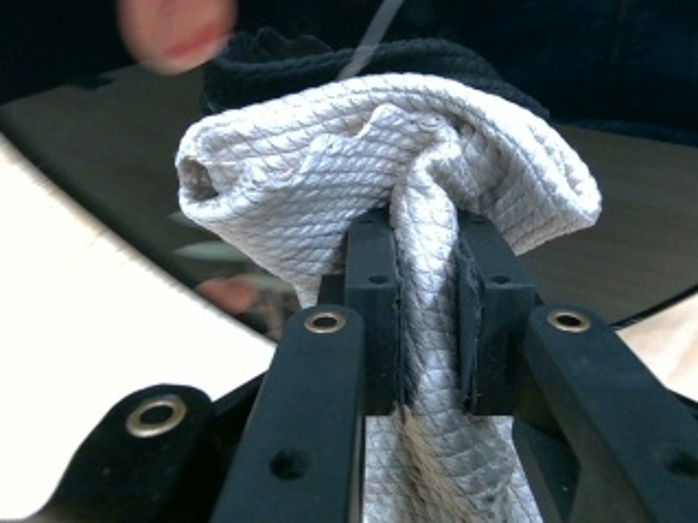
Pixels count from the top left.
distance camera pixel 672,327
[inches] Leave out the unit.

6.3

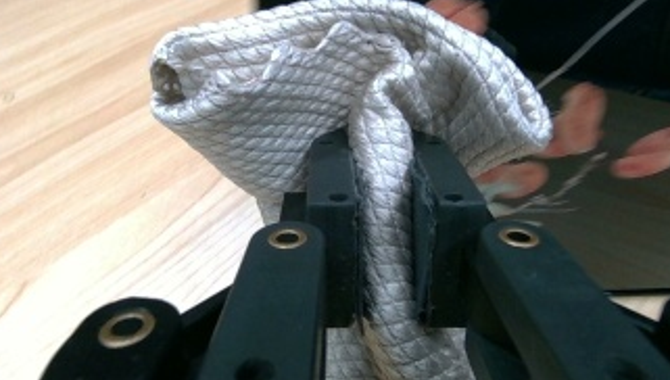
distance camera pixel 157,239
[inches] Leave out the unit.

7.6

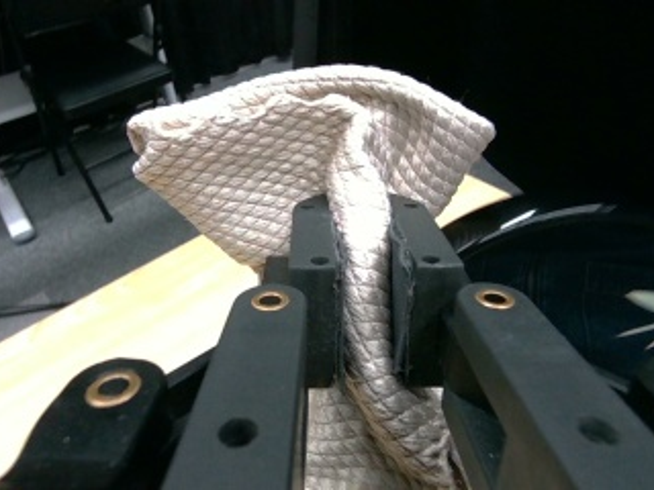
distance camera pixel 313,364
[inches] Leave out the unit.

3.4

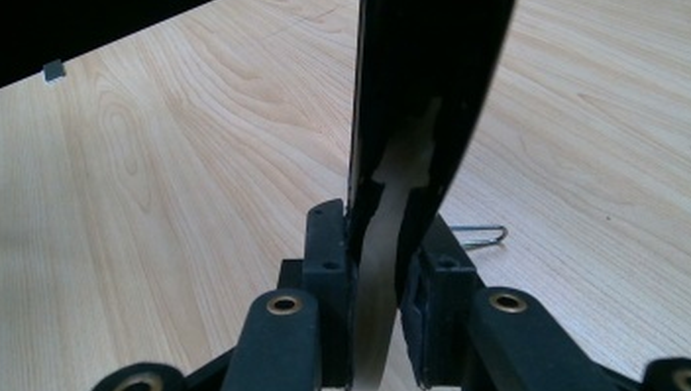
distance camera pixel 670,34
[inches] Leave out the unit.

13.1

